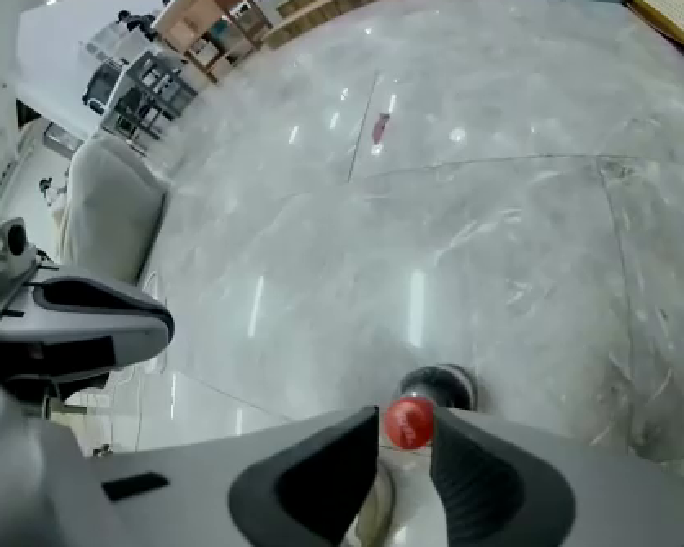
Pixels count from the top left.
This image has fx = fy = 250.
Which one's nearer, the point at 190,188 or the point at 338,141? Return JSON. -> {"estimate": "point at 338,141"}
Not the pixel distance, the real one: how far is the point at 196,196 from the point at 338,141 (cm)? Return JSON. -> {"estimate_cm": 62.6}
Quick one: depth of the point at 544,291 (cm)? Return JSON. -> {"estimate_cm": 22.4}
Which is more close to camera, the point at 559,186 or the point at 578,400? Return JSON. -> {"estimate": "point at 578,400"}
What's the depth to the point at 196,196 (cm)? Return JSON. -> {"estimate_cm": 86.6}
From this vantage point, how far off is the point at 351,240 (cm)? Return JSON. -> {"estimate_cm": 39.7}
